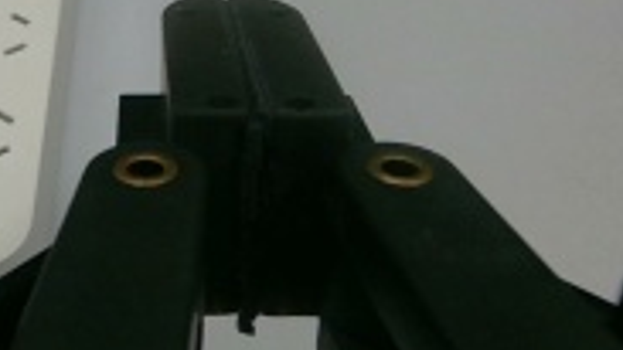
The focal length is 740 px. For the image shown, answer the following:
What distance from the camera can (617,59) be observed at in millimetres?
329

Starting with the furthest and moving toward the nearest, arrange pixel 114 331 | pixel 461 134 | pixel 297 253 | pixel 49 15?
pixel 461 134, pixel 49 15, pixel 297 253, pixel 114 331

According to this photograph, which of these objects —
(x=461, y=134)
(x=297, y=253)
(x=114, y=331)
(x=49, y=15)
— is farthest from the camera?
(x=461, y=134)

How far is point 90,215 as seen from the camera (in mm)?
68

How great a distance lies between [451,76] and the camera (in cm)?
31.1

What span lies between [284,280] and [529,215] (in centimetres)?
20.9

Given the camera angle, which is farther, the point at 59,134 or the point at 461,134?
the point at 461,134

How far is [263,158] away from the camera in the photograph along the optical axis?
8.5 centimetres

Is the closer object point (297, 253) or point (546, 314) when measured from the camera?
point (546, 314)

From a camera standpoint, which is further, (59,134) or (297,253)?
(59,134)

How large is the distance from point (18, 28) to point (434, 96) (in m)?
0.162

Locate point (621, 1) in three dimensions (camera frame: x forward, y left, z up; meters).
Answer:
(0.347, -0.133, 0.077)

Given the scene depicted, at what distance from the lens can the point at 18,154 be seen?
22.3 centimetres

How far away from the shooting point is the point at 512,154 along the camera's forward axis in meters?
0.296

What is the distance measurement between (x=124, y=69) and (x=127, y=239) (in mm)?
233

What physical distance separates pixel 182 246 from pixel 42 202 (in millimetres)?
179

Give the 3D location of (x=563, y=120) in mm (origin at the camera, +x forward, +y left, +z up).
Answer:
(308, -95, 22)

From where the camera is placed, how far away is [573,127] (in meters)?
0.308

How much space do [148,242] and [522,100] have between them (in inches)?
10.45

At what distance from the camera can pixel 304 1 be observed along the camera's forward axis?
31.8 centimetres

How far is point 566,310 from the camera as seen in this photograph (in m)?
0.064

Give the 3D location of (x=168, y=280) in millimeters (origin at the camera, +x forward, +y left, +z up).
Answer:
(62, 12, -9)
